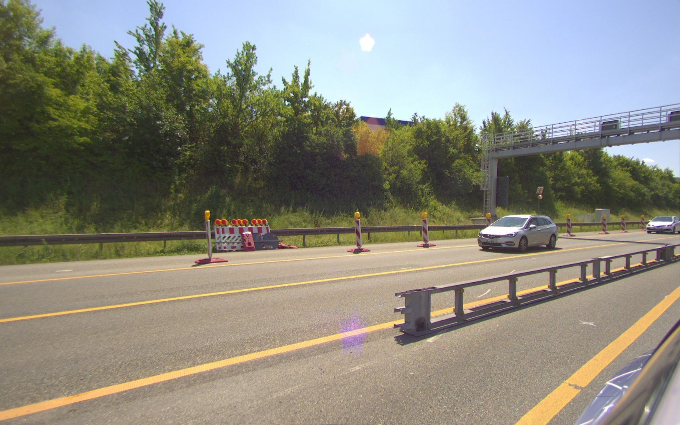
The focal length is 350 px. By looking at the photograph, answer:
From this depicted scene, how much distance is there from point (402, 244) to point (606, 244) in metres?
10.2

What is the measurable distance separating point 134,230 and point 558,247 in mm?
18480

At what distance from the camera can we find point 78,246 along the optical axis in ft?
38.1

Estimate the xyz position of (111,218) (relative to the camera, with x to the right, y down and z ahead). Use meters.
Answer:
(-9.75, 0.43, 15.33)

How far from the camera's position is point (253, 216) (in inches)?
721

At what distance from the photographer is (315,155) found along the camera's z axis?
24.1 meters

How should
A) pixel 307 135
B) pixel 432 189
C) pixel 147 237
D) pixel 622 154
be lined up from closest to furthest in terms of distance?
pixel 147 237
pixel 307 135
pixel 432 189
pixel 622 154

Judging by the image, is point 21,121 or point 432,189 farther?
point 432,189

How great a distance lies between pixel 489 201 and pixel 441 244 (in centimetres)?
1531

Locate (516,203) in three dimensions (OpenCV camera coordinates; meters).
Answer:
(18.73, -0.53, 36.39)

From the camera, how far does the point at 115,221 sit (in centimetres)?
1506

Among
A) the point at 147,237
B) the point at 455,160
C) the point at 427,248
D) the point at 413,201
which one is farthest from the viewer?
the point at 455,160

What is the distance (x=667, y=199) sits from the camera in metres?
68.7

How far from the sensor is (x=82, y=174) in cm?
1733

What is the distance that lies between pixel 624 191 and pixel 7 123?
71.3 meters

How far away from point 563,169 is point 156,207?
168 ft

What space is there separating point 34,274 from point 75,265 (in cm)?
143

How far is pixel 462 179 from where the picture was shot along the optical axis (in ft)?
105

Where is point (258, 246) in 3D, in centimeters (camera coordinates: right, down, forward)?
(-314, 149, 1441)

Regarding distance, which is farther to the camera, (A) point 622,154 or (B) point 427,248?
(A) point 622,154

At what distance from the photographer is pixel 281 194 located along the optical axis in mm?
22336

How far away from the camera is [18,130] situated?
1583 centimetres

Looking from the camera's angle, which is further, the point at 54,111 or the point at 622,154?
the point at 622,154
